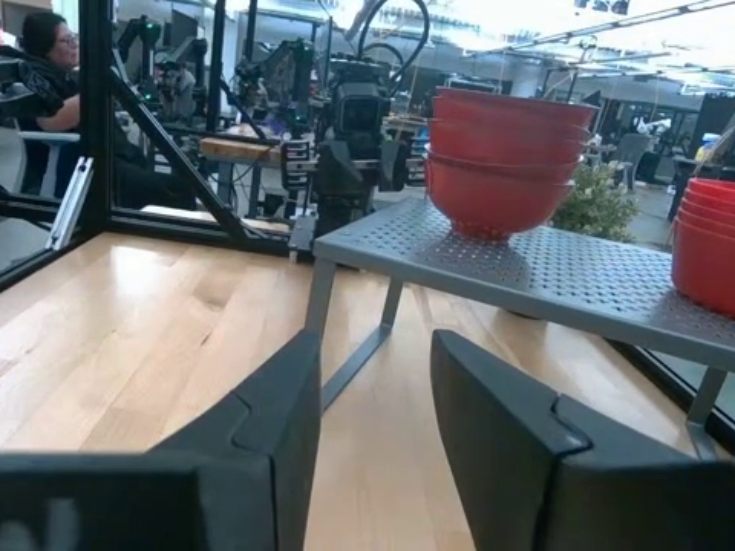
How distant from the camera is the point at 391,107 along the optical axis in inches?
23.73

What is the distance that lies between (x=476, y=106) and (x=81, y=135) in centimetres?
64.2

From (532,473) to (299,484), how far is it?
35 mm

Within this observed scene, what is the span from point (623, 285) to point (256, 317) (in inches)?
15.52

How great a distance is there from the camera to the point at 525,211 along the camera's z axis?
1.096ft

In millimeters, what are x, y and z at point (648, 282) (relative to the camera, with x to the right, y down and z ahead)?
(193, 5, 359)

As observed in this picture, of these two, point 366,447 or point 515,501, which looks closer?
point 515,501

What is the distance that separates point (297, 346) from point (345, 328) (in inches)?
20.19

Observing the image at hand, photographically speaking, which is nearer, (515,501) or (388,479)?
(515,501)

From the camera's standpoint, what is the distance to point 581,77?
4.039m

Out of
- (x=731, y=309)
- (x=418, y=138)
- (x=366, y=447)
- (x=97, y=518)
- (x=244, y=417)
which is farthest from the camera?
(x=418, y=138)

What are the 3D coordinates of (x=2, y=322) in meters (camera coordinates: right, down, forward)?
(-0.370, 0.047, 0.467)

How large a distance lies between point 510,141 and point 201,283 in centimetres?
48.1

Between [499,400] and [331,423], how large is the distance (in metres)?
0.373

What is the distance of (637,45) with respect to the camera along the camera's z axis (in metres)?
3.958

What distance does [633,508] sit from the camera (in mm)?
48

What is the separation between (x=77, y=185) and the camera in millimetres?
677

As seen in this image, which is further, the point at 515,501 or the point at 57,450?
the point at 57,450

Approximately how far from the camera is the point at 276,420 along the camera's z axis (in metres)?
0.065

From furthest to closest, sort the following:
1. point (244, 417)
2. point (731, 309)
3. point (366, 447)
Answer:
point (366, 447) > point (731, 309) > point (244, 417)

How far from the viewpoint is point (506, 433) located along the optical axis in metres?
0.072

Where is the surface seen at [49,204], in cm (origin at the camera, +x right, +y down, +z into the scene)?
(-52.2, -11.7, 76.6)

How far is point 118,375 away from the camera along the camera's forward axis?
0.422m
